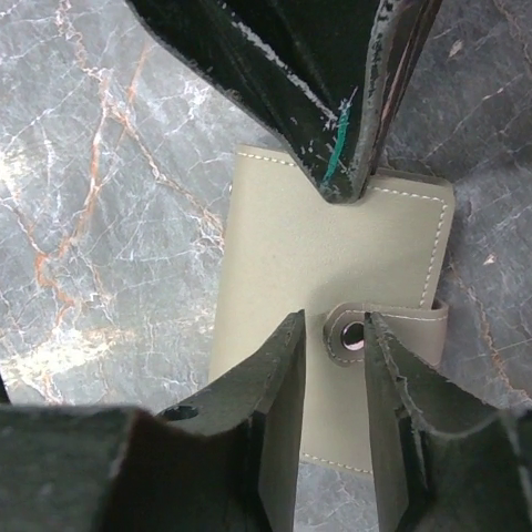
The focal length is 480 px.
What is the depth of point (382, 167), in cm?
16.0
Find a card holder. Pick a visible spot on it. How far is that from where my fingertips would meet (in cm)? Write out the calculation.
Where the fingertips would meet: pixel (333, 321), depth ≈ 15.0 cm
Card holder: pixel (343, 261), depth ≈ 15.4 cm
Ahead = object depth − fingertip depth = 15.4 − 15.0 = 0.4 cm
Right of the fingertips ≈ 0.3 cm
Down from the fingertips ≈ -1.9 cm
Straight-line distance = √(ahead² + right² + down²) = √(0.4² + 0.3² + (-1.9)²) = 2.0 cm
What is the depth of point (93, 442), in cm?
3.2
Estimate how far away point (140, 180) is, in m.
0.186
